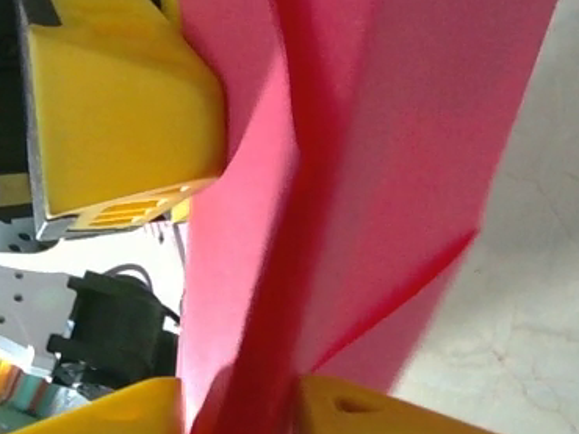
**Let me know the depth of the spot at (520, 173). I need it in centimeters. Just the number.**
37.5

**Find the distance between the paper plane at pixel (362, 82) and the camera. I need it in centimeters. Just the number.**
7.7

**Please compute the straight-line distance between the paper plane at pixel (362, 82) and the spot at (329, 10). I need it in centimeters. Just the number.**
1.0

**How far does the spot at (237, 94) lie from the point of view of this shot? I need it in centimeters. Just the number.**
8.9

